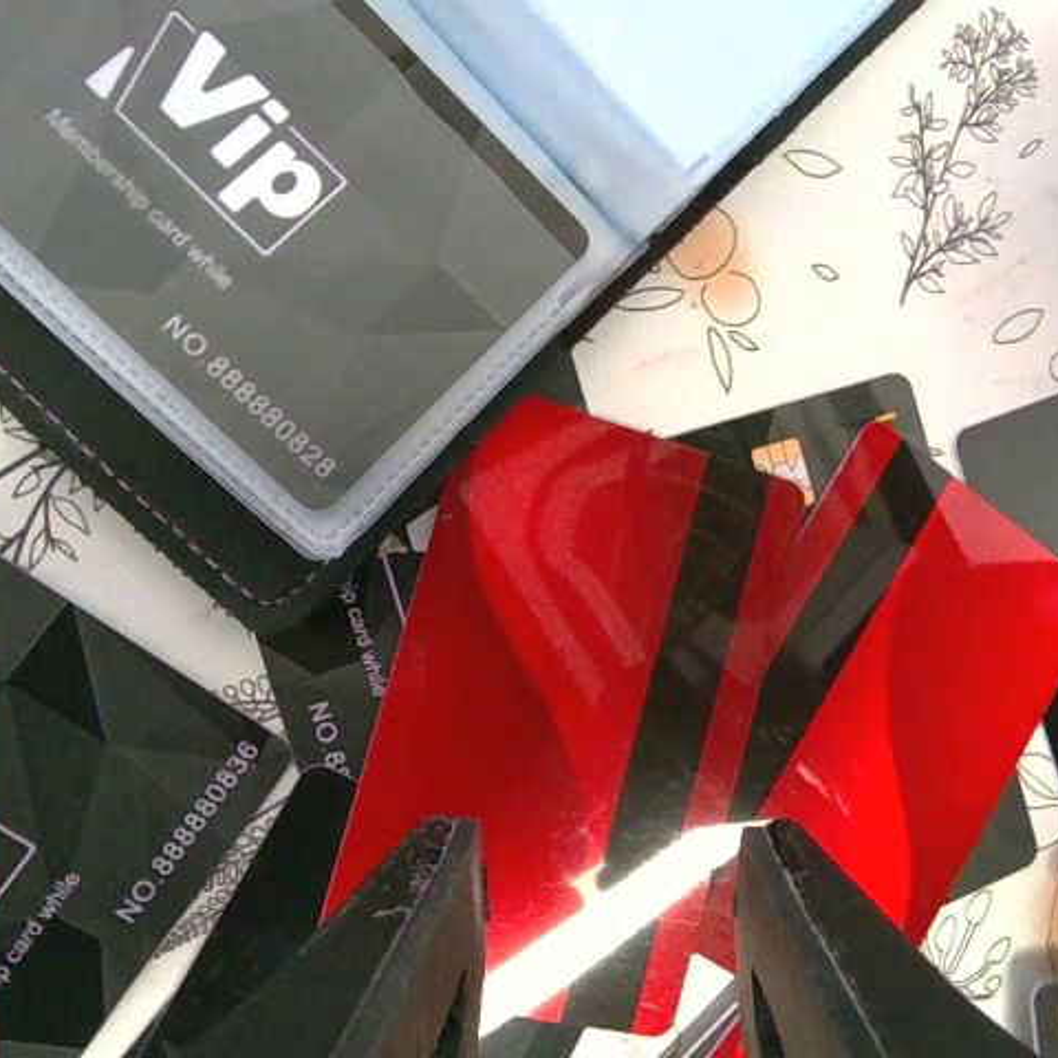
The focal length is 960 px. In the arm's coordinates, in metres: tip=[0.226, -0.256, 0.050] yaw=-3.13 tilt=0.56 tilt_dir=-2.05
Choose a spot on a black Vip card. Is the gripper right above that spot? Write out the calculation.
Black Vip card: pixel (232, 223)
Where the gripper would land: (531, 782)
Gap right in the picture ~ -0.039 m
Gap up in the picture ~ 0.074 m
Picture right, in the arm's axes = (cos(yaw), sin(yaw)) = (cos(-3.13), sin(-3.13)) = (-1.000, -0.012)
Picture up, in the arm's axes = (-sin(yaw), cos(yaw)) = (0.012, -1.000)
Move = gap right * picture right + gap up * picture up = -0.039 * (-1.000, -0.012) + 0.074 * (0.012, -1.000) = (0.040, -0.074) m
Goal = tip + move = (0.226, -0.256) + (0.040, -0.074) = (0.266, -0.330) m
Distance to move = sqrt(0.040**2 + (-0.074)**2) = 0.084 m
Lined up (within 0.02 m)? 0.084 >= 0.02, so no
